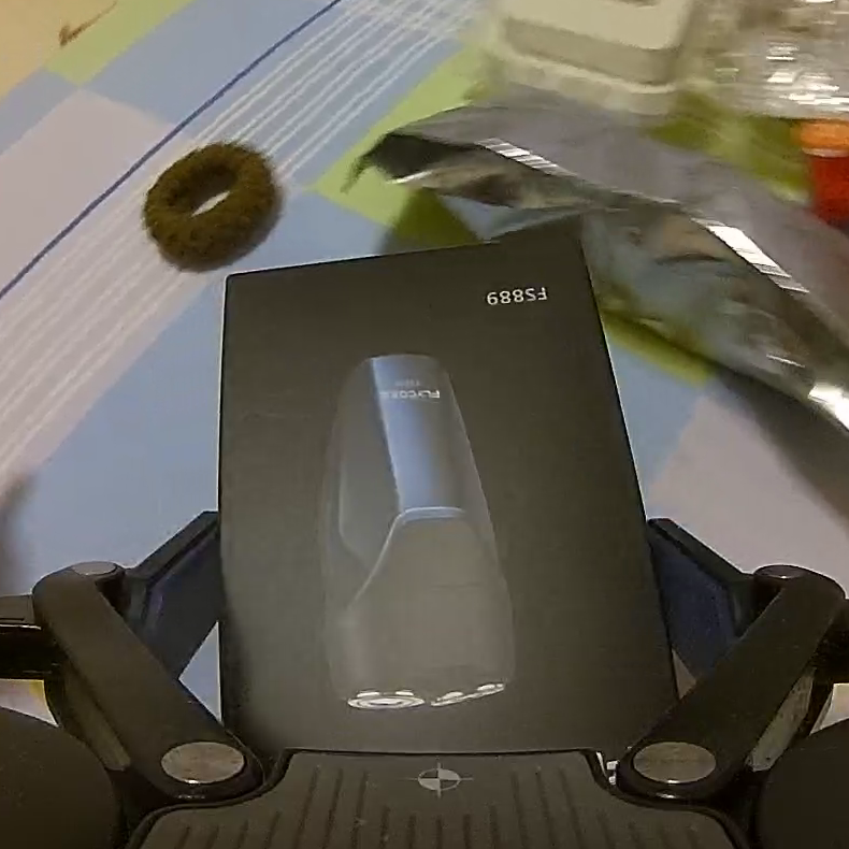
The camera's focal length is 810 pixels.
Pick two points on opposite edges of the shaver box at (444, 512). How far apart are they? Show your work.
Physical span ≈ 6.6 cm
Edge pixels: (222, 546), (636, 484)
Span in the image = sqrt((636 - 222)^2 + (546 - 484)^2) = 419 px
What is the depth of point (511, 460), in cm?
12.6
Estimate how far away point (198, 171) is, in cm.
26.0
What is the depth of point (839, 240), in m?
0.172
